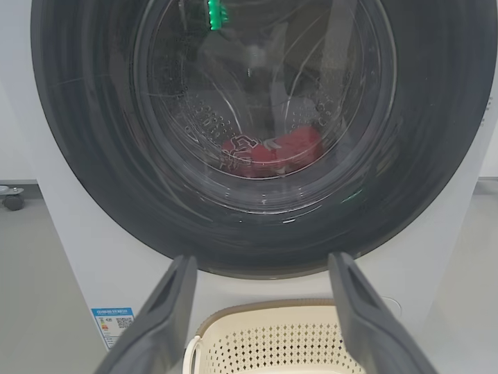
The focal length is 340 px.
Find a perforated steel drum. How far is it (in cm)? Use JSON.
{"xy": [201, 113], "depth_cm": 45.7}
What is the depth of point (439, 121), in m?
0.365
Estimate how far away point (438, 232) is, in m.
0.481
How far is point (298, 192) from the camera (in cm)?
45.7
